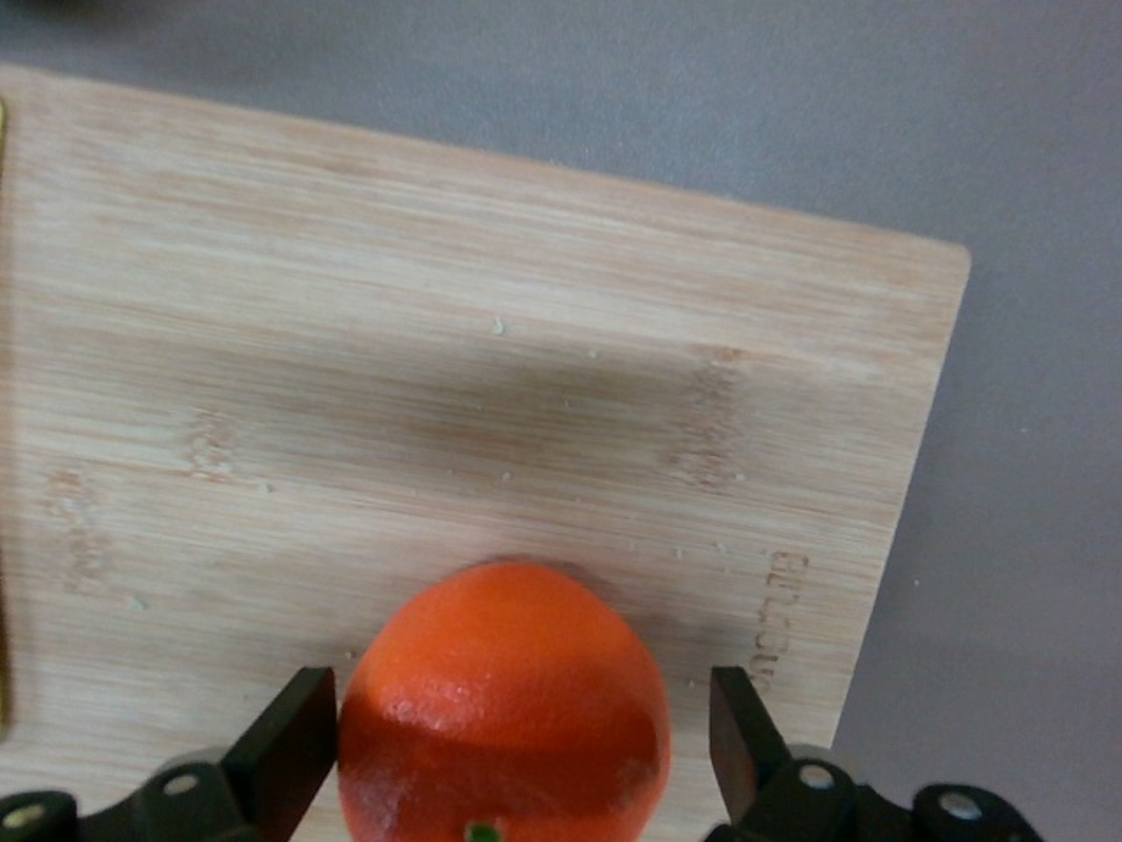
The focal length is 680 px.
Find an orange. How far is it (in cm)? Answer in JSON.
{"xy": [504, 704], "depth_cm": 13.2}
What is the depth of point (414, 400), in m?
0.171
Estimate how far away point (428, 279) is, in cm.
16.6
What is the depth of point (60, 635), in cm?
18.3
